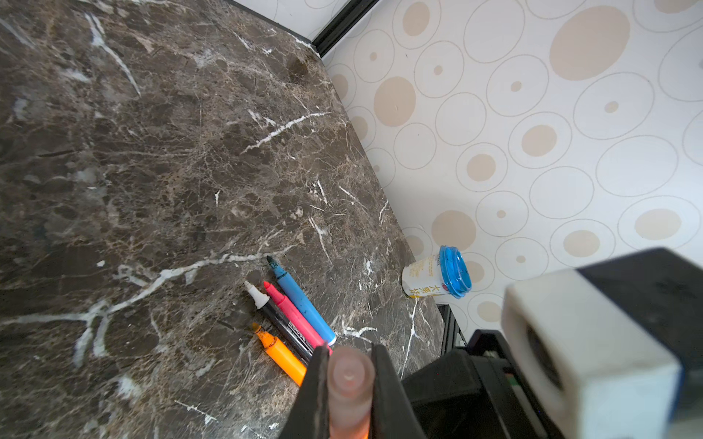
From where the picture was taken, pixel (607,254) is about 19.9 inches away.
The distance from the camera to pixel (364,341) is 13.8 inches.
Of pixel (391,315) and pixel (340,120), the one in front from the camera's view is pixel (391,315).
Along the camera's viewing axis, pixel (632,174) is 17.9 inches out.
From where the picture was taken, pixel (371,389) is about 2.7 inches away.
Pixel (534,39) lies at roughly 18.2 inches from the camera.
